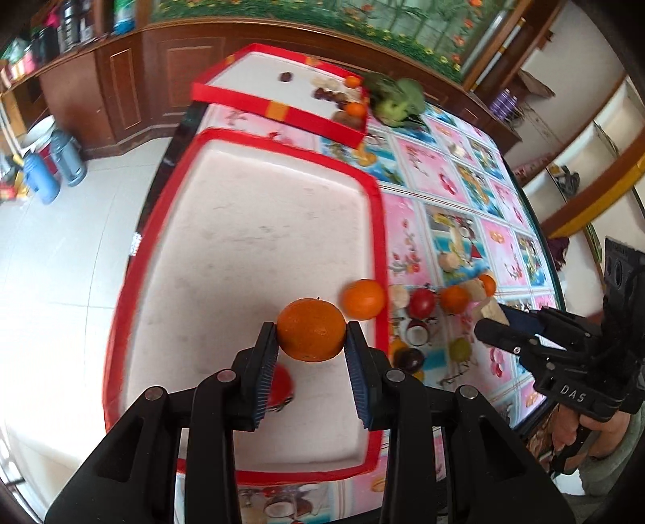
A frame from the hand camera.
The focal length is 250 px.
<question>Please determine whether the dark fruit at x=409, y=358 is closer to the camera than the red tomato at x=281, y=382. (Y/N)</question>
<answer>N</answer>
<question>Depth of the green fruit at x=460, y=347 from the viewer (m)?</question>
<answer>0.225 m</answer>
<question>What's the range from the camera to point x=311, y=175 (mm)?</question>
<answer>274 mm</answer>
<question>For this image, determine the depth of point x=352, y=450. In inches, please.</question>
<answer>6.7 in</answer>
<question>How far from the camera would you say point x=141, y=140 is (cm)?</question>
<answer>107.7 cm</answer>
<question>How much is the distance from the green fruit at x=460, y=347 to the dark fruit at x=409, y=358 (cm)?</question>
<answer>7.8 cm</answer>
